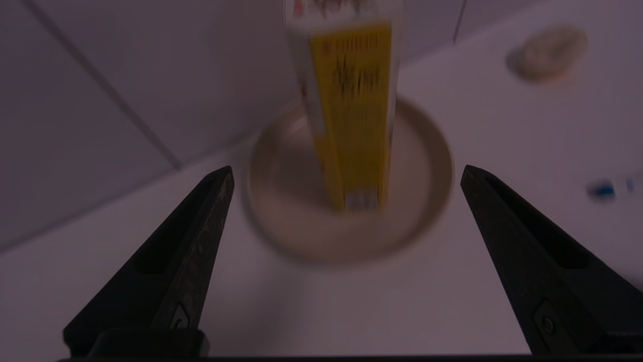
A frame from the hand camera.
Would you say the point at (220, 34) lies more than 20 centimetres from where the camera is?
yes
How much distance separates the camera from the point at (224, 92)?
34.2 centimetres
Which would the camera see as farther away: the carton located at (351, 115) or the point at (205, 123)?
the point at (205, 123)
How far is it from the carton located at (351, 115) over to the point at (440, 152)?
17.3 centimetres
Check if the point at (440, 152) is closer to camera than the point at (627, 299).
no
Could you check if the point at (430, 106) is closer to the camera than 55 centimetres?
yes
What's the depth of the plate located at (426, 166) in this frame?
35.4 centimetres
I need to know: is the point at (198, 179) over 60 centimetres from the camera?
no
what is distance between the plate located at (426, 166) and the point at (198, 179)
26.6 centimetres
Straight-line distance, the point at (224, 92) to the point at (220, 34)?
6.6 centimetres
